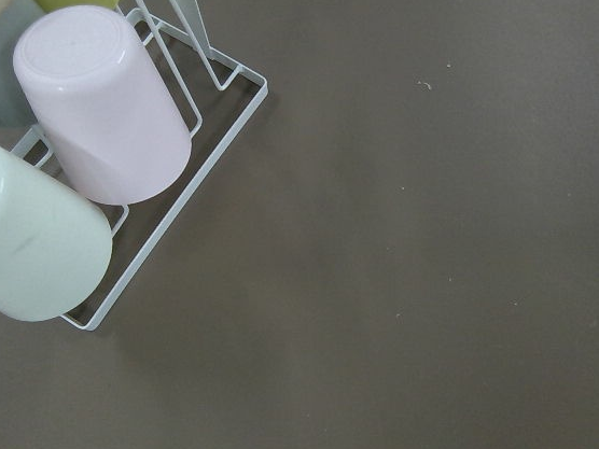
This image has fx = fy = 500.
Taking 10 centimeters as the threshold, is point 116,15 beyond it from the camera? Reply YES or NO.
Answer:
YES.
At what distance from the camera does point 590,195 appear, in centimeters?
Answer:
37.4
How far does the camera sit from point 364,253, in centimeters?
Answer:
36.0
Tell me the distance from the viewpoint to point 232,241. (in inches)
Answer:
14.3
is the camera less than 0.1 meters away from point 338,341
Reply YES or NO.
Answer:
NO.
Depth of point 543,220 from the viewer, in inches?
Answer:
14.5
